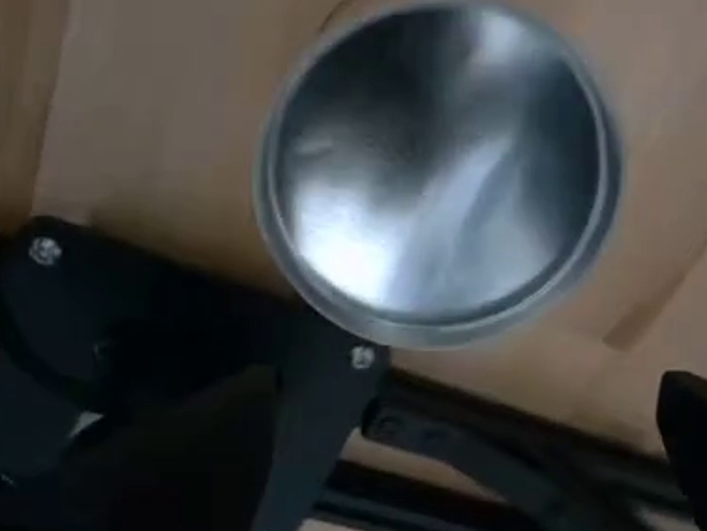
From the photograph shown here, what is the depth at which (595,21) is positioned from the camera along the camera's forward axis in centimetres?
18.5

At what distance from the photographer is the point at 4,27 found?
7.45 inches

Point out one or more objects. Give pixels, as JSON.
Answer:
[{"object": "can", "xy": [441, 162]}]

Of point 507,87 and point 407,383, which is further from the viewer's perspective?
point 407,383

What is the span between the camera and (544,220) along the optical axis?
4.28 inches

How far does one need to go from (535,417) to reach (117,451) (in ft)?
0.70

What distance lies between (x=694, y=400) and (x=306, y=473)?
17.1 cm

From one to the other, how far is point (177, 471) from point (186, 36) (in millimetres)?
151

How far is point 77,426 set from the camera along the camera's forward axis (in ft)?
0.69

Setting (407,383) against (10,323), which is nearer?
(10,323)

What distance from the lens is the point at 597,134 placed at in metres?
0.10

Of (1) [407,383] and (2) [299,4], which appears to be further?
(1) [407,383]

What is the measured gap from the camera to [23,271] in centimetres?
19.4

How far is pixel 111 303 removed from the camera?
0.657 feet

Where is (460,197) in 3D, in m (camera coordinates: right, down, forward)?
(0.019, -0.012, 0.108)

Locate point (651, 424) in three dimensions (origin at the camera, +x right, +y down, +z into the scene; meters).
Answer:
(0.136, 0.073, 0.259)

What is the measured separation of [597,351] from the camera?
24.1 centimetres

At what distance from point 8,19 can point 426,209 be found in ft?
0.49
